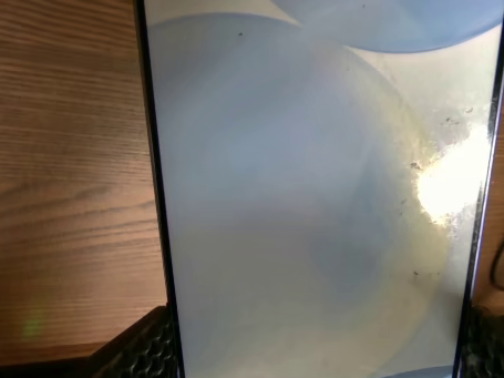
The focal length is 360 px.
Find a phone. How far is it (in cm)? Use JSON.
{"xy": [322, 101], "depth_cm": 7.6}
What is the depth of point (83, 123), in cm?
22.5
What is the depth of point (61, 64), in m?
0.204
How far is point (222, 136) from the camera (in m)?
0.077
